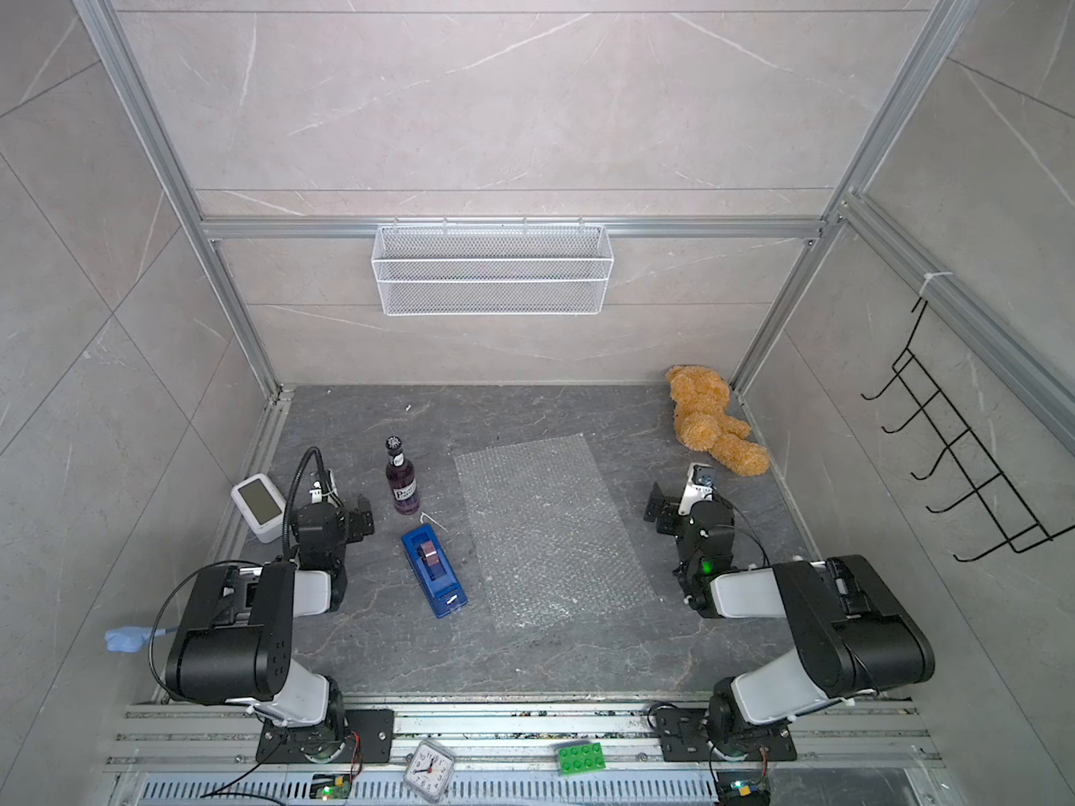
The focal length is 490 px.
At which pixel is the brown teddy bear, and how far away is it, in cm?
(705, 426), 94.9 cm
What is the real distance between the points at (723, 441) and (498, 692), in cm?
67.1
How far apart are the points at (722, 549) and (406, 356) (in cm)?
81.6
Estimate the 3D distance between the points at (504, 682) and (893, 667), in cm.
53.2
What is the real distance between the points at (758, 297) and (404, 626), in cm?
100.4
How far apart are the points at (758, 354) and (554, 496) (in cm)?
61.5
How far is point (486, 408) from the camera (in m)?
1.19
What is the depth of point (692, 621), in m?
0.87
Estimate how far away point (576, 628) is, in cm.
85.9
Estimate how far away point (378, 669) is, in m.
0.82
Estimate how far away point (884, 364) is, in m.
0.84
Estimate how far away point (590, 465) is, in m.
1.08
